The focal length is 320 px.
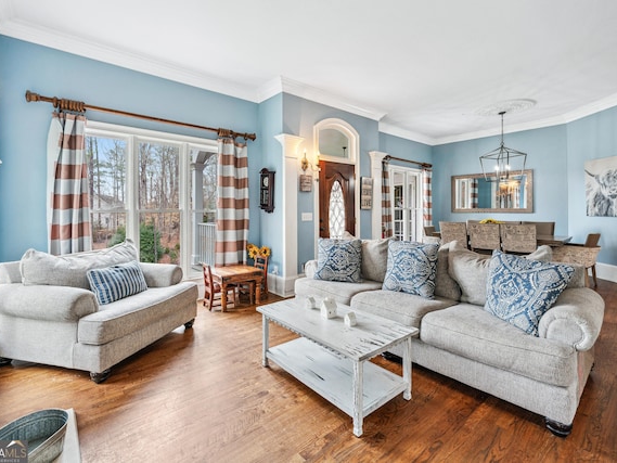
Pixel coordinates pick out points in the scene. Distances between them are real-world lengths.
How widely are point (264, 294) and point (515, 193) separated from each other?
5.51 meters

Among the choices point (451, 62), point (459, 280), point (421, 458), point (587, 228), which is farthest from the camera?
point (587, 228)

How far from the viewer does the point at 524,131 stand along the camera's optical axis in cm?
630

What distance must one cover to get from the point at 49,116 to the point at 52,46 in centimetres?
70

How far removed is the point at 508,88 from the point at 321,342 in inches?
181

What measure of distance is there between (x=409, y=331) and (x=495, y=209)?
5.87 metres

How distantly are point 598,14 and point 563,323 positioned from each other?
2.86 metres

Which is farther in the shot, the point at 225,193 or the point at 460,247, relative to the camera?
the point at 225,193

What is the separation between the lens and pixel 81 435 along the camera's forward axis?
1.73 meters

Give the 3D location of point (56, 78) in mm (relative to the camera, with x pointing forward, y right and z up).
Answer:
(3226, -2524, 1535)

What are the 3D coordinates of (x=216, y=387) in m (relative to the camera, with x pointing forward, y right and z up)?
(2.21, -0.63, -1.07)

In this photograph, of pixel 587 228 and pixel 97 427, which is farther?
pixel 587 228

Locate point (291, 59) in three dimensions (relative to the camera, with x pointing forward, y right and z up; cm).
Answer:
(370, -20, 198)

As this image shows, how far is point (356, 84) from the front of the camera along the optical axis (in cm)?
438

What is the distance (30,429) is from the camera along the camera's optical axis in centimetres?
146

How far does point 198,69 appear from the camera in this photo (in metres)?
3.96

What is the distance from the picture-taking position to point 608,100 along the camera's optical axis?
16.0 feet

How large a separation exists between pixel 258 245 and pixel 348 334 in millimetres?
3018

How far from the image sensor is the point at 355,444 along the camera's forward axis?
1.68 meters

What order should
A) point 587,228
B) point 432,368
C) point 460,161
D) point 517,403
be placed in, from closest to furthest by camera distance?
point 517,403, point 432,368, point 587,228, point 460,161

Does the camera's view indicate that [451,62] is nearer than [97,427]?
No

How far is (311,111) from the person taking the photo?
4633mm

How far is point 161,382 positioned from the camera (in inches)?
89.5
